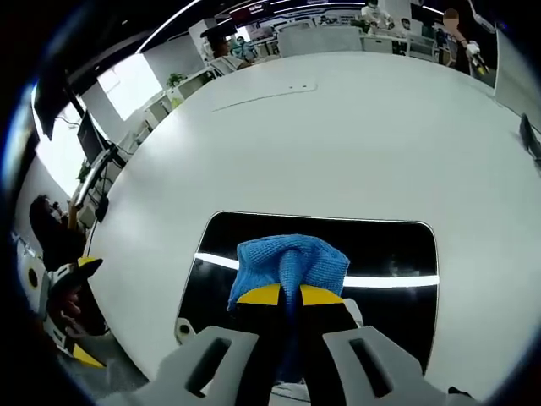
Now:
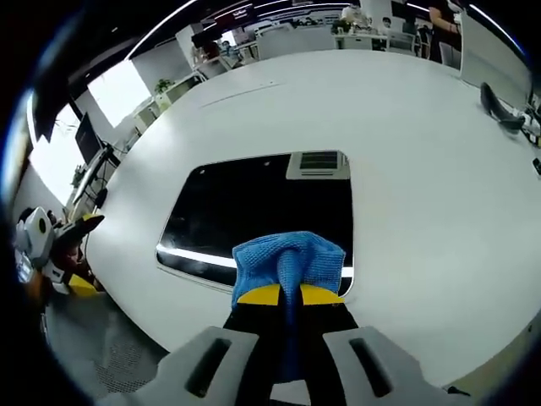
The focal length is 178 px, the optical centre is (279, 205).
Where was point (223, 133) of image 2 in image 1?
[246, 159]
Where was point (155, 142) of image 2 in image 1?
[159, 151]
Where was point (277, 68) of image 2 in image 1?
[304, 69]
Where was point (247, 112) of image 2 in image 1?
[276, 128]
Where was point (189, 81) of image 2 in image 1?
[202, 76]
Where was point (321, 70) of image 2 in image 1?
[359, 78]
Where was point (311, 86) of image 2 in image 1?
[355, 100]
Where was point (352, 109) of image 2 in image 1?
[415, 147]
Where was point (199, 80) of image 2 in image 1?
[212, 76]
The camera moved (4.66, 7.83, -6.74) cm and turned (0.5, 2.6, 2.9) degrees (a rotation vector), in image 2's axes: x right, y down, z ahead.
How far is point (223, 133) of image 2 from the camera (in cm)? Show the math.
Same point in image 1: (246, 159)
Lens distortion: too large to triangulate
Depth ≈ 31.1 cm
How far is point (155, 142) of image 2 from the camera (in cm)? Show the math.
Same point in image 1: (159, 151)
Lens distortion: too large to triangulate
Depth ≈ 45.5 cm
